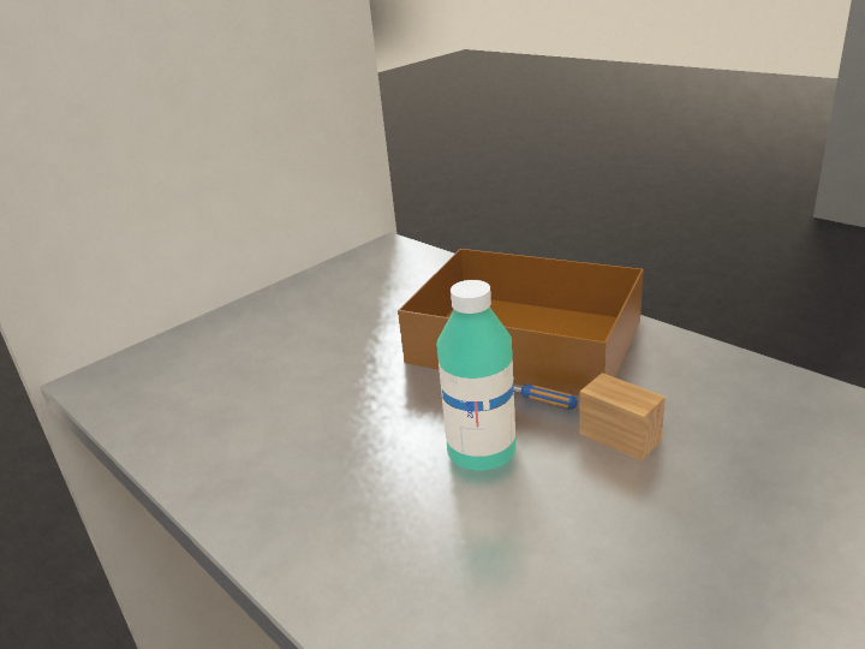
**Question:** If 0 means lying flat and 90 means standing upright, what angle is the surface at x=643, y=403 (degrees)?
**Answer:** 0 deg

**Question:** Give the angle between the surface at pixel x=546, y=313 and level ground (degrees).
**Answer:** 2 deg

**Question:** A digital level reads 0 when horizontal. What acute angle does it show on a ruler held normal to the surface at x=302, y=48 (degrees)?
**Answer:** 0 deg

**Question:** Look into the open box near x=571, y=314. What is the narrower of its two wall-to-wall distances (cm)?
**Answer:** 15.1 cm

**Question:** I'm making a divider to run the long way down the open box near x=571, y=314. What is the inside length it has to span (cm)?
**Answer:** 20.4 cm

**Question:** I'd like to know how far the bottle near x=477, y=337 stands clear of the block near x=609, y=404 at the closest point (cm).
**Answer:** 5.6 cm

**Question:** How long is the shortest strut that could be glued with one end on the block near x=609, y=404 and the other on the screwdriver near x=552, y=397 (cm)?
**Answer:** 2.0 cm

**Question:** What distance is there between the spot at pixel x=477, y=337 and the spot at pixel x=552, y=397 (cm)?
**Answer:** 14.6 cm

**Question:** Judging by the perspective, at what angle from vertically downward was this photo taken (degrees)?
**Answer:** 61 deg

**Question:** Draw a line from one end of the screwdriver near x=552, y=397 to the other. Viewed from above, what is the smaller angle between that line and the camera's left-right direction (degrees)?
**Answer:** 31 deg

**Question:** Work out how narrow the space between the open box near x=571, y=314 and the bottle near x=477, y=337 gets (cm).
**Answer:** 6.9 cm

